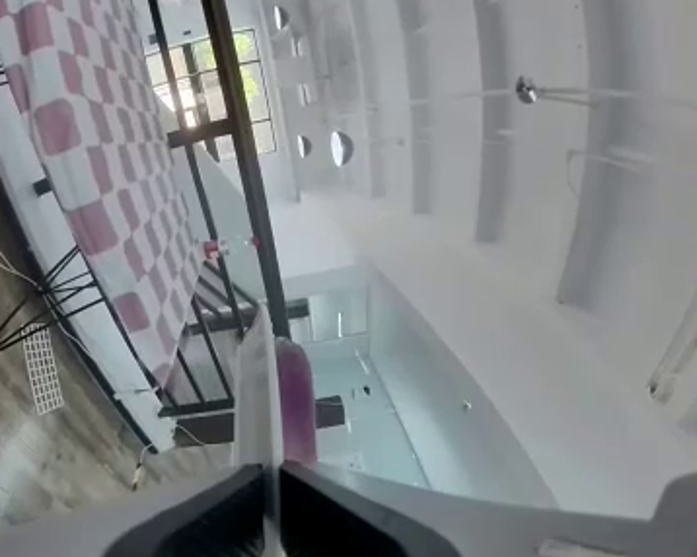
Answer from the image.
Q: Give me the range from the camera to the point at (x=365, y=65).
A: 5.34 m
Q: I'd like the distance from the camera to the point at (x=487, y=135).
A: 3.78 m
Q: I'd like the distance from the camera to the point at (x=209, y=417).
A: 1.68 m
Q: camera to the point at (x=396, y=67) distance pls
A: 4.77 m
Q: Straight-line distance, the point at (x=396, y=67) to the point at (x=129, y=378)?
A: 5.84 m
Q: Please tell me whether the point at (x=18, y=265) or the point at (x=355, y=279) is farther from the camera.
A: the point at (x=355, y=279)
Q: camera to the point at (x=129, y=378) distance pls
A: 1.34 m
